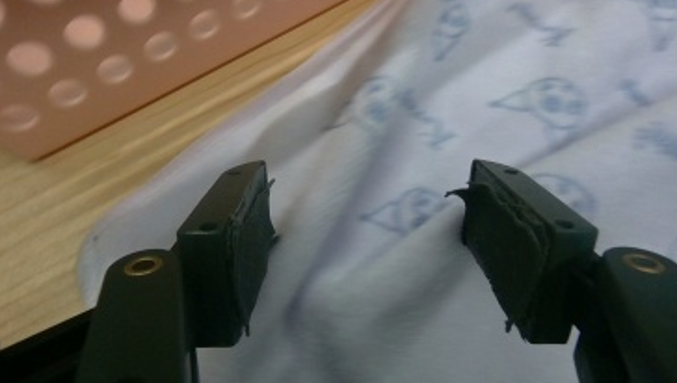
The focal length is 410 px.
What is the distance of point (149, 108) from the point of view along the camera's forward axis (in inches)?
5.52

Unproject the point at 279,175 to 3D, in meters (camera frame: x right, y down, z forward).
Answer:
(-0.017, -0.005, 0.118)

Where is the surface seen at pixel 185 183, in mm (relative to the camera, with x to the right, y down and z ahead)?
(-44, -2, 115)

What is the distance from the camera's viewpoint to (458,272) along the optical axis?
4.04 inches

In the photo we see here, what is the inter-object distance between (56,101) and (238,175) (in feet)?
0.212

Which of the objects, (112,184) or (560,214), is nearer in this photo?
(560,214)

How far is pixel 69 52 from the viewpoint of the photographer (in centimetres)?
10.5

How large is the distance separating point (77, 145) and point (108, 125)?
12 mm

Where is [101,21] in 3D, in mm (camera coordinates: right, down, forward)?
(-61, -44, 104)

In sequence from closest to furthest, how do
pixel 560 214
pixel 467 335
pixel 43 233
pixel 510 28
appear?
1. pixel 560 214
2. pixel 467 335
3. pixel 43 233
4. pixel 510 28

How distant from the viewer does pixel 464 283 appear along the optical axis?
102 mm

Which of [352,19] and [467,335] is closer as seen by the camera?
[467,335]

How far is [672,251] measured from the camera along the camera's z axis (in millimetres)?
106

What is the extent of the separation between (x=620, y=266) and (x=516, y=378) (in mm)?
43

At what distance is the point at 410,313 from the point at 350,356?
18 millimetres

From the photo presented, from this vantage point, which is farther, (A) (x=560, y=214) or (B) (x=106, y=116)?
(B) (x=106, y=116)

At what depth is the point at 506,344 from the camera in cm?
9.8

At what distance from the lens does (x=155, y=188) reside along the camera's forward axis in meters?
0.115

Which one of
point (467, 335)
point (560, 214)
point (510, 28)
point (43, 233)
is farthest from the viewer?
point (510, 28)

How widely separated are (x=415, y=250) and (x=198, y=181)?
0.209ft

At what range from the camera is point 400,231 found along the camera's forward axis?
10.7 cm

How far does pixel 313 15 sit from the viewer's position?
0.502ft

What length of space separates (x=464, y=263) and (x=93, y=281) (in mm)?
104
